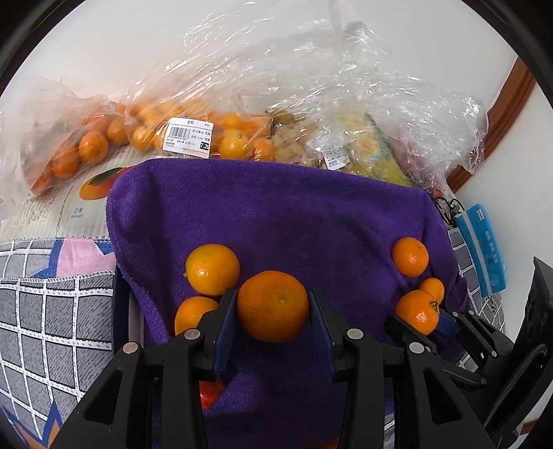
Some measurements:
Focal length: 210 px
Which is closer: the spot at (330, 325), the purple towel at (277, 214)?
the spot at (330, 325)
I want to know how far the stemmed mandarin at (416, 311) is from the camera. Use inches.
5 inches
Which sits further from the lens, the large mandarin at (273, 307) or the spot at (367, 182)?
the spot at (367, 182)
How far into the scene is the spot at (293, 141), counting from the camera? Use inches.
8 inches
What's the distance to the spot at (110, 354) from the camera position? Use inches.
4 inches
